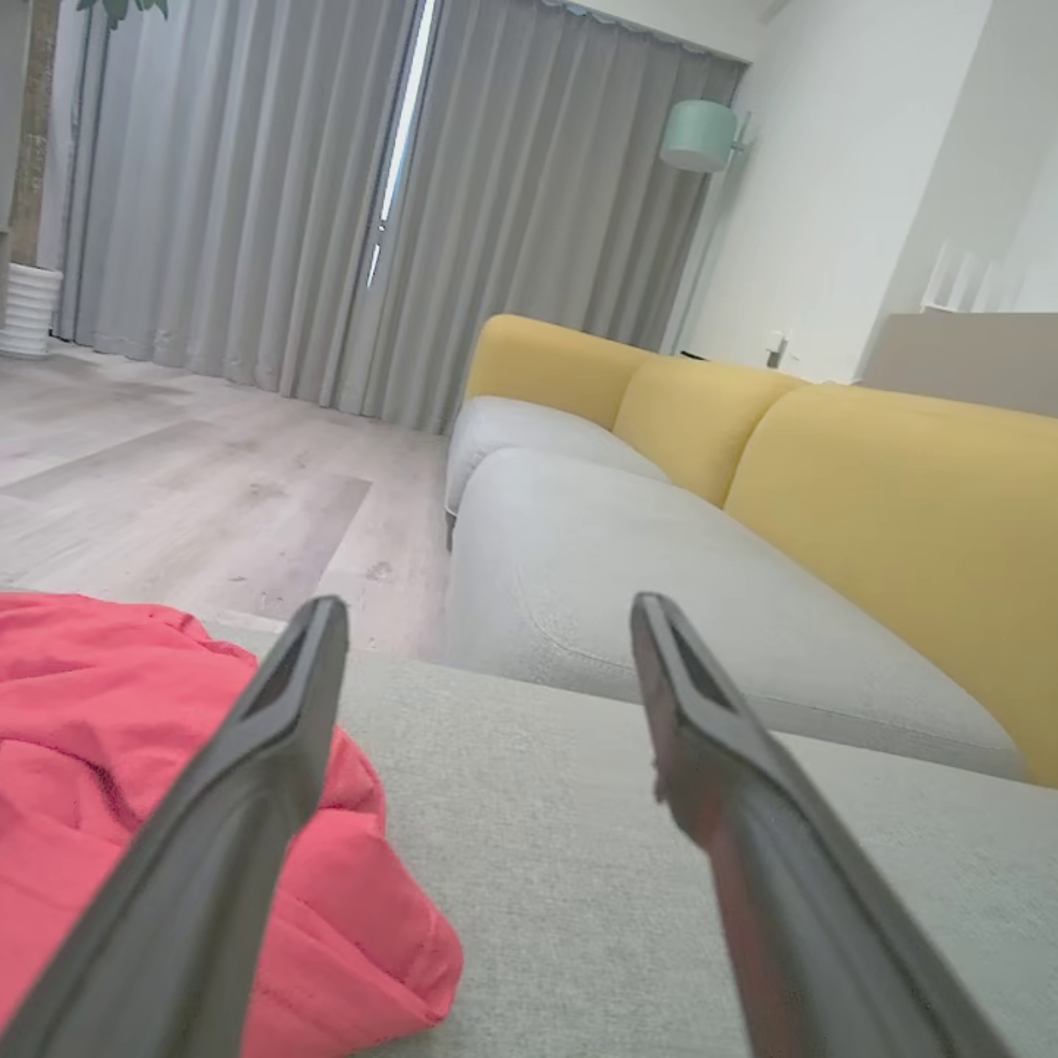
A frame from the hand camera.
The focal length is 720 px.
**What's the distance to the garment @ 9,710 from the camera position, in feet?**
Roughly 0.9 ft from the viewpoint.

**Measure the width of the pale green shade from the image. [feet]**
That'd be about 0.9 ft.

**What depth does the camera see the pale green shade at, in feet?**
Approximately 9.4 ft.

